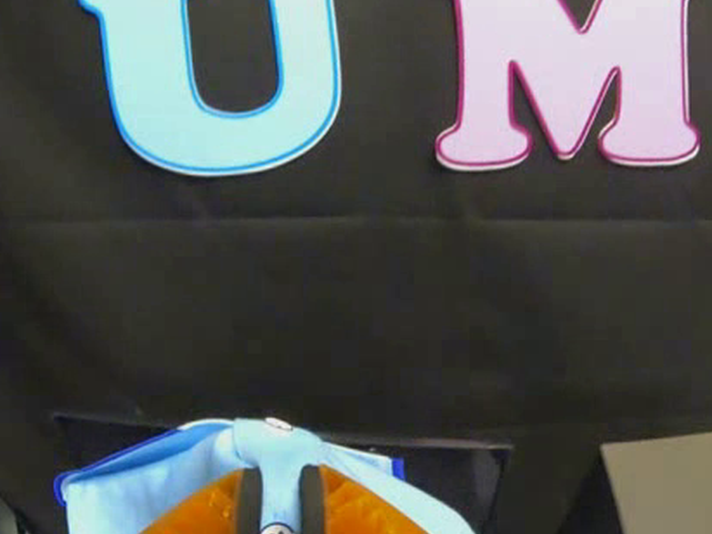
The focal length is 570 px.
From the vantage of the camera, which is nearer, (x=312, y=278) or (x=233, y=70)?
(x=233, y=70)

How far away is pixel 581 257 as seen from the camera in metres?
0.706

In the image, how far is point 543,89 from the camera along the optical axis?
2.035ft

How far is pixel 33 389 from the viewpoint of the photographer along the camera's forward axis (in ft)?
2.702

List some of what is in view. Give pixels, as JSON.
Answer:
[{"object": "light blue garment", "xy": [139, 484]}]

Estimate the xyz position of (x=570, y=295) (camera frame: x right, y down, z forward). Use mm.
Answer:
(291, 46, 728)

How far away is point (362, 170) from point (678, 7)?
482 mm

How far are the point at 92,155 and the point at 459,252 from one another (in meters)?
0.489

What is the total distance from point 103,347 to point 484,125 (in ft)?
2.078

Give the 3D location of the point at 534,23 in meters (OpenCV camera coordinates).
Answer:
(0.217, -0.320, 0.585)

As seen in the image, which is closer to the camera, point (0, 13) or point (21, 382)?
point (0, 13)

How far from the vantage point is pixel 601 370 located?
77.2 centimetres

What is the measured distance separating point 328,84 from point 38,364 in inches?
26.13

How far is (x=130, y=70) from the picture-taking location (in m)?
0.606

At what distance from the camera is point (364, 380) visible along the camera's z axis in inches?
30.91

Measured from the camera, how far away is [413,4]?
58.0cm

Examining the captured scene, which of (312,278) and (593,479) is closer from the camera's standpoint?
(593,479)

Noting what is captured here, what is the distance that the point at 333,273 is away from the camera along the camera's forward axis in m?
0.722
